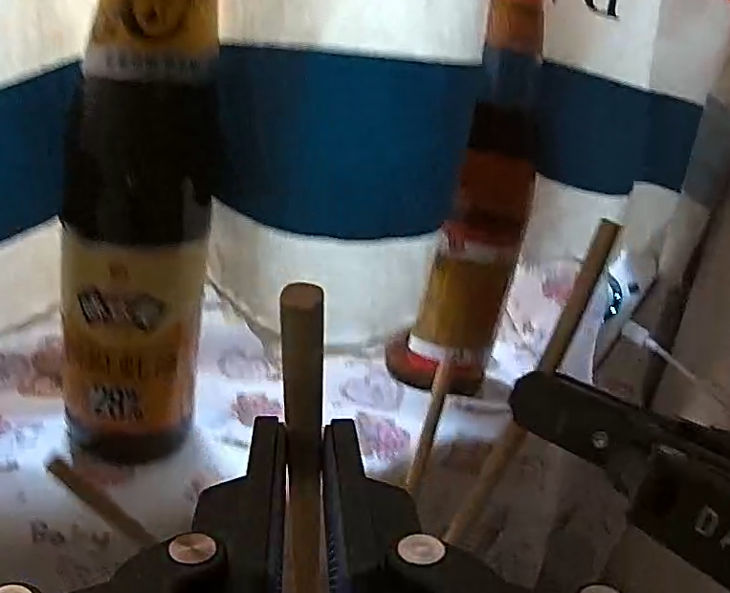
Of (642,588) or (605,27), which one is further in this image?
(642,588)

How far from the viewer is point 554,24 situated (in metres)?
0.277

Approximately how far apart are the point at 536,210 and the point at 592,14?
114 mm

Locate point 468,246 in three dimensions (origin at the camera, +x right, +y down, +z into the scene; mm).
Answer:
(53, -26, 299)

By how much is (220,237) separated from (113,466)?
106 millimetres

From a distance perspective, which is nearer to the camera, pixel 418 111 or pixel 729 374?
pixel 418 111

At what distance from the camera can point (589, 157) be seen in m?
0.302

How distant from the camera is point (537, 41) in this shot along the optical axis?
280 millimetres

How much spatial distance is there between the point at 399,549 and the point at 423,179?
148 millimetres

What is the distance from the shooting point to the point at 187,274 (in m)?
0.209

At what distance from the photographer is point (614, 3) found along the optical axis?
0.261 meters

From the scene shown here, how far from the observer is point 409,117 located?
190mm

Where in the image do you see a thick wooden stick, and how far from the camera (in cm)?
[301, 356], 10.7 cm

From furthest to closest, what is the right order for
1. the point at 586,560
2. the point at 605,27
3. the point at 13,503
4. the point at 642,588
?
the point at 586,560 > the point at 642,588 > the point at 605,27 > the point at 13,503

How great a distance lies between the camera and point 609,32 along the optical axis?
0.268 m

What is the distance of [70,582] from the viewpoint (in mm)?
186

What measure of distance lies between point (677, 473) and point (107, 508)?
0.612ft

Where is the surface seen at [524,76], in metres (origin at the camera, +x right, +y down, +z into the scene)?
(0.085, -0.113, 0.284)
